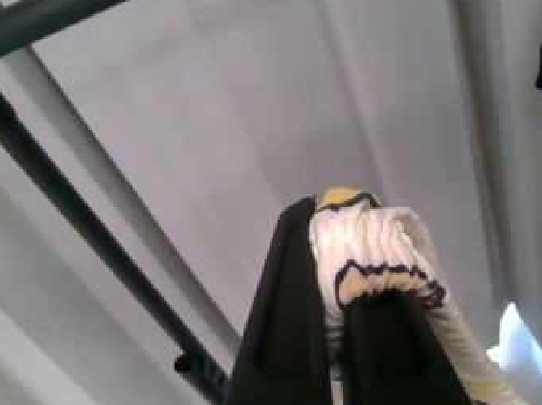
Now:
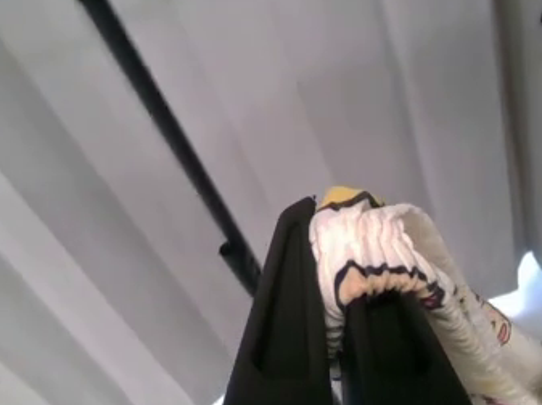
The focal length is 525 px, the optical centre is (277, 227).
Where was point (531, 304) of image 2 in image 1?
[514, 356]
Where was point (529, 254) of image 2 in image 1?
[511, 306]
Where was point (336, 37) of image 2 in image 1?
[301, 107]
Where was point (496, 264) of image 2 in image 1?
[478, 323]
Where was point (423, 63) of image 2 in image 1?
[394, 130]
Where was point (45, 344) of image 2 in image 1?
out of view
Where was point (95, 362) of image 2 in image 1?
out of view
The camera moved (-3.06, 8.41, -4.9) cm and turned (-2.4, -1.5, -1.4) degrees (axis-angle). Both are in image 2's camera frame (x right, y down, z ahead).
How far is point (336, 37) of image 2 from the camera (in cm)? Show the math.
Match in image 1: (301, 107)
Lens distortion: small
Corrected for the turn = (301, 107) rotated by (2.4, 1.5, 1.4) degrees = (318, 84)
Parallax in y = 84 - 37 = 47 px
Pixels from centre = 84 - 227 = -143 px
Depth = (focal length * move down - pixels from centre * move ahead) / parallax = (525 * 8.41 - (-143) * (-4.9)) / 47 = (4415.25 - 700.7) / 47 = 3714.55 / 47 = 79.0 cm
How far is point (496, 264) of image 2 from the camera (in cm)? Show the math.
Match in image 1: (478, 323)
Lens distortion: small
Corrected for the turn = (478, 323) rotated by (2.4, 1.5, 1.4) degrees = (490, 306)
Parallax in y = 306 - 264 = 42 px
Pixels from centre = 306 - 227 = 79 px
Depth = (focal length * move down - pixels from centre * move ahead) / parallax = (525 * 8.41 - 79 * (-4.9)) / 42 = (4415.25 - (-387.1)) / 42 = 4802.35 / 42 = 114.3 cm
